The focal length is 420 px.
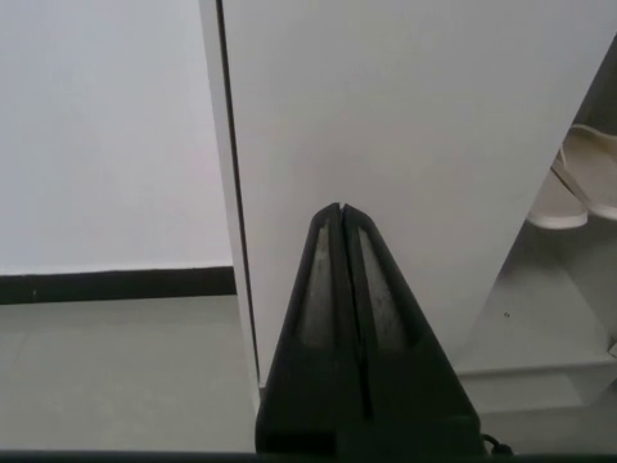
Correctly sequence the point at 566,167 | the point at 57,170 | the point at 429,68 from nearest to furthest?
the point at 429,68 → the point at 566,167 → the point at 57,170

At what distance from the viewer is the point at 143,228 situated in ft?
2.156

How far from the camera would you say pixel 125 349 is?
0.677 m

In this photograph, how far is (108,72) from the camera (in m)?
0.501

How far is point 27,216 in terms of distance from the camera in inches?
24.61

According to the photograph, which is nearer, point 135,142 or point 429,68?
point 429,68

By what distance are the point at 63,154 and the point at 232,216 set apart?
0.401m

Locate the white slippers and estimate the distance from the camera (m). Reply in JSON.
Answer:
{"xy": [598, 180], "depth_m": 0.457}

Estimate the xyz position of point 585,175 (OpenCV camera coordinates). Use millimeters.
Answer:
(309, -62, 465)

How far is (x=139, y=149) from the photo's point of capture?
1.868ft

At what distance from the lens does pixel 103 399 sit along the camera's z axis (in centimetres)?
61.9

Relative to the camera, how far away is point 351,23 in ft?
0.738

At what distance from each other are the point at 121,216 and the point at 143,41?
26.9 cm

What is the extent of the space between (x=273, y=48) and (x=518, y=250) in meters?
0.595

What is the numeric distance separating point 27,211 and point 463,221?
2.015 feet

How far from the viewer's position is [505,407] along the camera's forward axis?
62.7 centimetres

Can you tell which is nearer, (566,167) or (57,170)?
(566,167)

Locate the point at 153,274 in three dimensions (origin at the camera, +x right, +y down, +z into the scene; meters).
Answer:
(-0.266, 0.074, 0.715)
